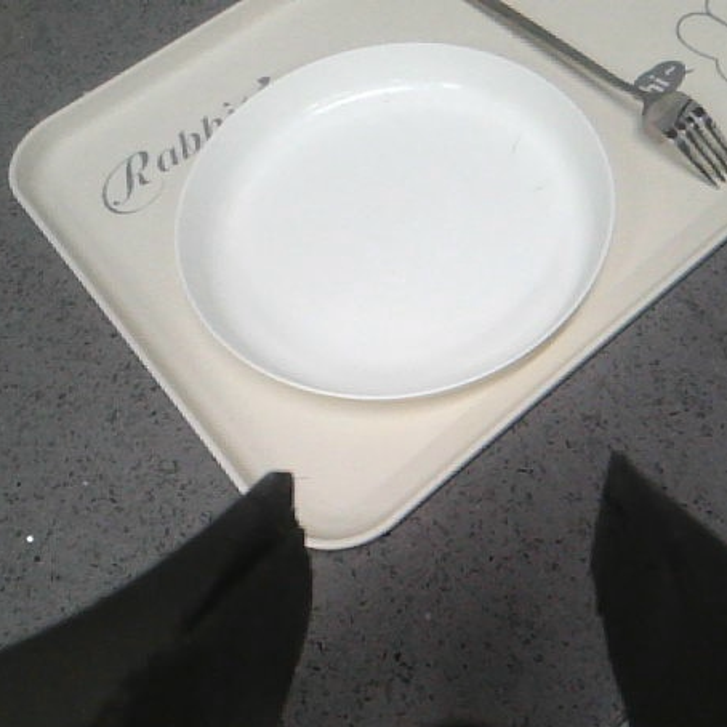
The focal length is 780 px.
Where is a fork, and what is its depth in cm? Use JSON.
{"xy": [682, 120], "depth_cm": 34.2}
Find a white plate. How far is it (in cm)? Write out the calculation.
Location: (394, 223)
Edge pixels: (176, 220), (612, 220)
Size in pixels = 612 - 176 = 436 px
True size ≈ 18.3 cm
Depth = focal length × true size / size in pixels = 780 × 18.3 / 436 = 32.7 cm
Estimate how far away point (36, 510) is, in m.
0.300
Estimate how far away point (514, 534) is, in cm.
28.0
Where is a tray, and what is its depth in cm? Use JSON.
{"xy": [98, 172], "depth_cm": 37.6}
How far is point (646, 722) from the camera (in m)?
0.099
